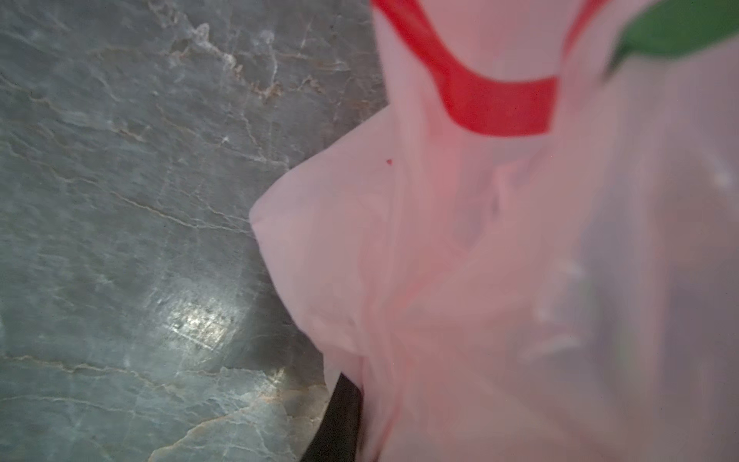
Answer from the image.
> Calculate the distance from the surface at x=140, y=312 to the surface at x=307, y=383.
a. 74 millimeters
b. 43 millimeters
a
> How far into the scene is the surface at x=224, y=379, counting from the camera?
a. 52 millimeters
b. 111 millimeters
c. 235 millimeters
b
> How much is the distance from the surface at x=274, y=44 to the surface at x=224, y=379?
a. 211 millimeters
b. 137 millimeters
b
